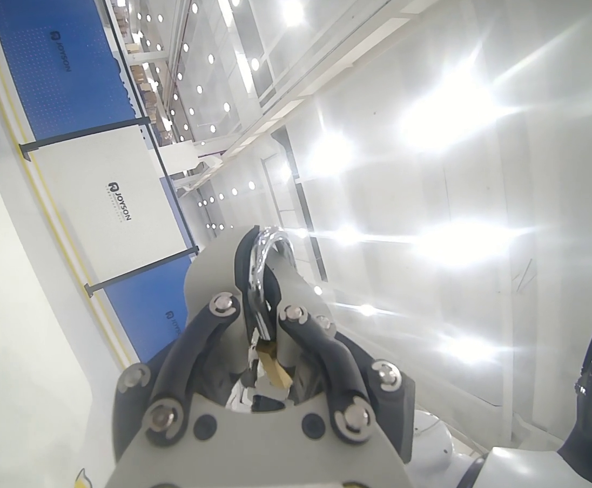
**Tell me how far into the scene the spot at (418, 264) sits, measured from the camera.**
197.2 in

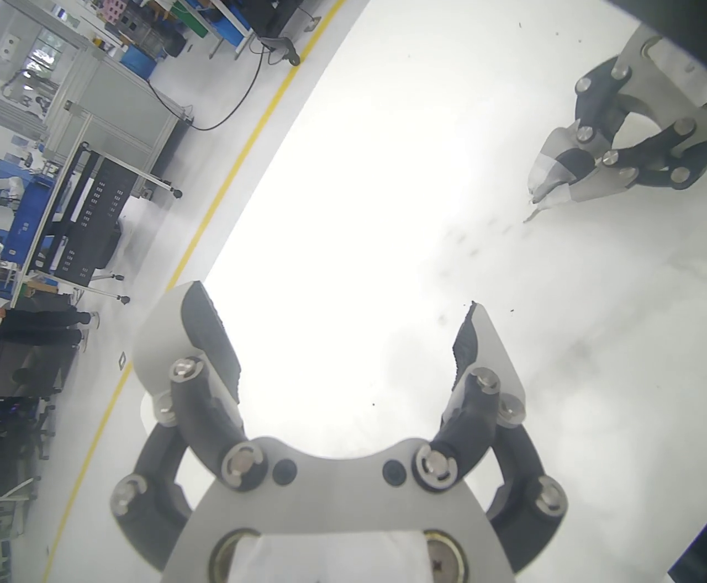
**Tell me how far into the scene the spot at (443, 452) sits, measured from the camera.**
2.5 in

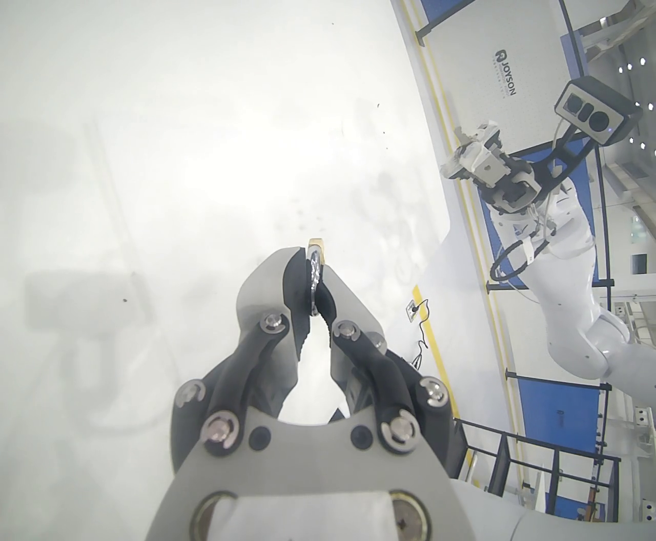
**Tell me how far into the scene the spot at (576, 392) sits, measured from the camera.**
109.5 in

